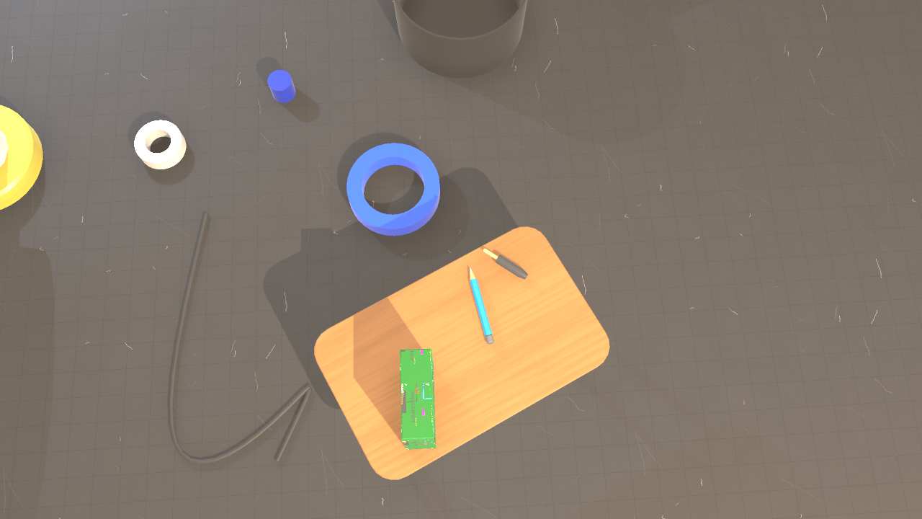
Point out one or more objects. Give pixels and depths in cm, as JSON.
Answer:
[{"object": "box", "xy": [417, 398], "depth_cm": 85.6}, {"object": "cylinder", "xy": [282, 86], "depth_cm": 114.5}]

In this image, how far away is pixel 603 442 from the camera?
1.04 metres

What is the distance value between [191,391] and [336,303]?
0.19 m

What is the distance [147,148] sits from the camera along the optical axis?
3.727 ft

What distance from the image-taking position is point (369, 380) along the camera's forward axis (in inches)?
37.15

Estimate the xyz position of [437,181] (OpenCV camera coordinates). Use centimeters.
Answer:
(-2.8, -9.5, 111.2)

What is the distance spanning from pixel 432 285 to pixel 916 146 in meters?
0.65

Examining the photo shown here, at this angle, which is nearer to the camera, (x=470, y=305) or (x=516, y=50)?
(x=470, y=305)

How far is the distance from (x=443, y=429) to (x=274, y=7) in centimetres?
62.6

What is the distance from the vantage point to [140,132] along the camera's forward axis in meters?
1.14

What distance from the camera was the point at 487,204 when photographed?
112.9 centimetres

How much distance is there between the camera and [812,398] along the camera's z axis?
41.47 inches

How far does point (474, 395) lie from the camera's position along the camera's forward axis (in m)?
0.94

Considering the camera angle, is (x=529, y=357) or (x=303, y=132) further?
(x=303, y=132)

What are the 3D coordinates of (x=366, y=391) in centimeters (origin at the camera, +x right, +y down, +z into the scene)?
(-9.7, 13.6, 94.0)

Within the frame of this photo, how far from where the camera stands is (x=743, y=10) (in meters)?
1.22

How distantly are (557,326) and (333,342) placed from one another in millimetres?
235

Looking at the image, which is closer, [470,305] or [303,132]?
[470,305]
